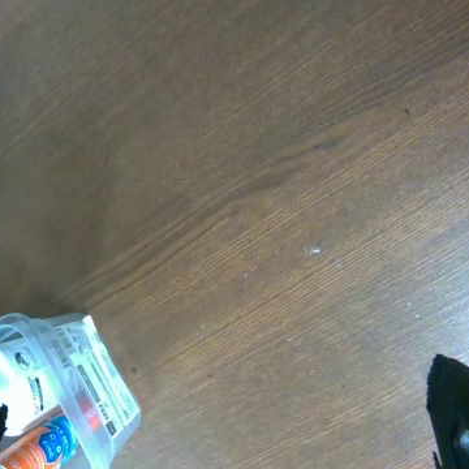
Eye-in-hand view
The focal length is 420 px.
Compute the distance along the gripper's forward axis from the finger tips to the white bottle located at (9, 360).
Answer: roughly 15.4 cm
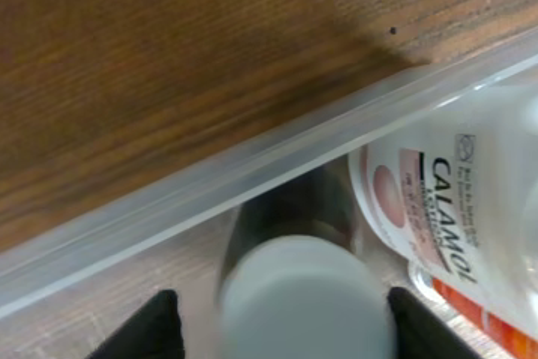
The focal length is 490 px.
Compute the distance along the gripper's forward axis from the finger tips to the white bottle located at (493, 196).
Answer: roughly 2.0 cm
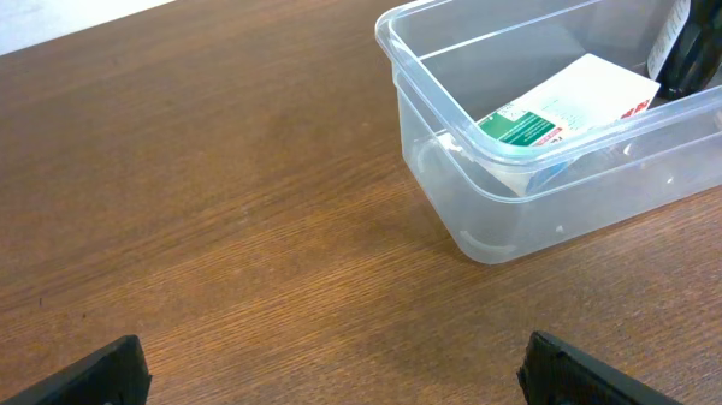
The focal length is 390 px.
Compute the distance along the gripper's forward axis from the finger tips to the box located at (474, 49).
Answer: roughly 19.6 cm
